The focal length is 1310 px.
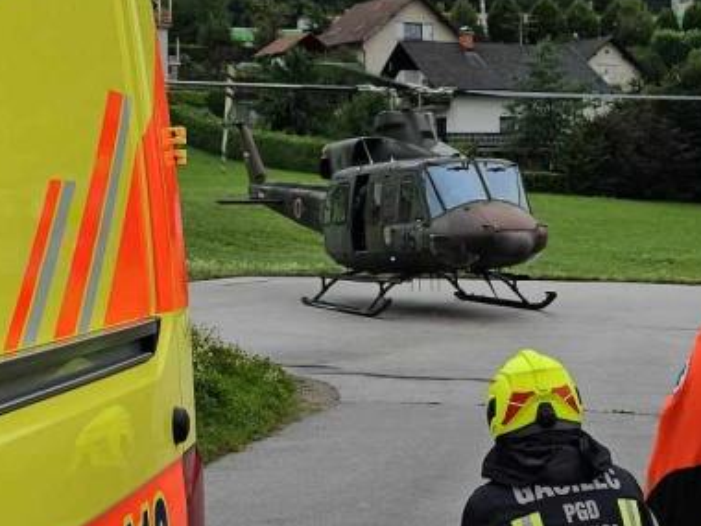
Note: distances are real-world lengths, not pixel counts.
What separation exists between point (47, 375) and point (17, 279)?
0.21 m

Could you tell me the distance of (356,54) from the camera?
7899 cm

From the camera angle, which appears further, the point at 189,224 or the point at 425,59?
the point at 425,59

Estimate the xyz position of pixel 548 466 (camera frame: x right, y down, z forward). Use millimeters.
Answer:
(512, 518, 3357)

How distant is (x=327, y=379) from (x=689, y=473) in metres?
11.9

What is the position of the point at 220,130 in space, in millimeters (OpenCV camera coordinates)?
(-5082, -5324, 52637)

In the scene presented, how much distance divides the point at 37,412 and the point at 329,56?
248ft

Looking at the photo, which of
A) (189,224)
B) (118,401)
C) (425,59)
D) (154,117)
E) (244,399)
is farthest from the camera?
(425,59)

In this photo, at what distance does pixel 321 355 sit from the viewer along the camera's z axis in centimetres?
1605

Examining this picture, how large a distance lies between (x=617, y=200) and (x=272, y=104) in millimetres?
15376

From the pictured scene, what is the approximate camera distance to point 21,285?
2.10 metres

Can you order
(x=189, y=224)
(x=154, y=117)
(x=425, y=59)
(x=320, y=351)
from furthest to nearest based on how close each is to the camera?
(x=425, y=59)
(x=189, y=224)
(x=320, y=351)
(x=154, y=117)

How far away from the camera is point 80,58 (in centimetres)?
246

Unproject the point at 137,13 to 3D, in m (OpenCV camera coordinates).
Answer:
(-0.47, -0.56, 2.98)

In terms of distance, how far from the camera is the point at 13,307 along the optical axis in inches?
81.6

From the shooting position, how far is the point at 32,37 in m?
2.20

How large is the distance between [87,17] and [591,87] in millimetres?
67409

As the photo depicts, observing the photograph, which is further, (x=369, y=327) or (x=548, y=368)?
(x=369, y=327)

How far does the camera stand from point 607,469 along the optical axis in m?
3.45

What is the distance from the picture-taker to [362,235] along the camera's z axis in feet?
69.7

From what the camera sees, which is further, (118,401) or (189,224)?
(189,224)

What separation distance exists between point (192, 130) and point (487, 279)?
33.7 metres

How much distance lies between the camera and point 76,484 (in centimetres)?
225
